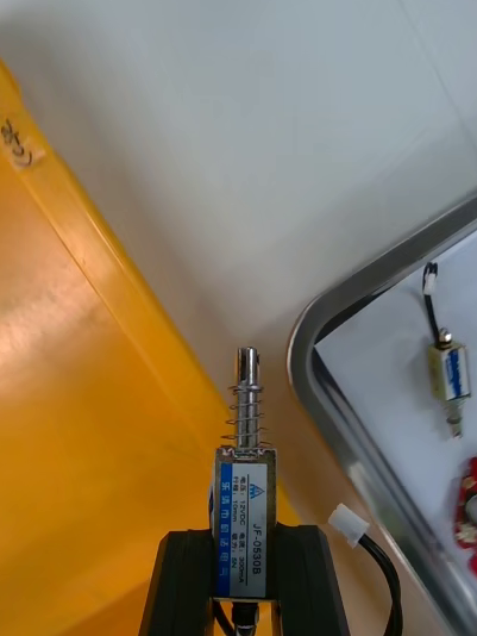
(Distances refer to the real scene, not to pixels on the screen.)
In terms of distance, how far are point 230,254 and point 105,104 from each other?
3.78 inches

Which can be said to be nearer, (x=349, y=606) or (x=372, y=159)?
(x=372, y=159)

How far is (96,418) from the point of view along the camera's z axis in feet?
0.816

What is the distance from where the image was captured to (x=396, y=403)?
0.255 metres

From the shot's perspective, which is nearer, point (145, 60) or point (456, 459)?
point (145, 60)

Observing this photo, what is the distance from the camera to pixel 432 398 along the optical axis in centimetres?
25.6

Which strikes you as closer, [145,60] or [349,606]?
[145,60]

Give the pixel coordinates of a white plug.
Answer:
(350, 523)

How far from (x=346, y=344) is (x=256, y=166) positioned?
10.4 cm

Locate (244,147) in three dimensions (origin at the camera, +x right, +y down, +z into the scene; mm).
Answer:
(3, -87, 238)

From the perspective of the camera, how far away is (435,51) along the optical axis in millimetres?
239

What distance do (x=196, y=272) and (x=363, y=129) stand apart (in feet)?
0.372

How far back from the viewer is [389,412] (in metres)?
0.255

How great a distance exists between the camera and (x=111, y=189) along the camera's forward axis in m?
0.236

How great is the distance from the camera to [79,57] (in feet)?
0.749

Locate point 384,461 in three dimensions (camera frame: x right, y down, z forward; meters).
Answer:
(0.082, 0.080, 0.258)

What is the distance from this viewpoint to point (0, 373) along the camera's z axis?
242 mm

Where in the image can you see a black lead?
(395,613)

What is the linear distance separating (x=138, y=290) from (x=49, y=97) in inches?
4.90
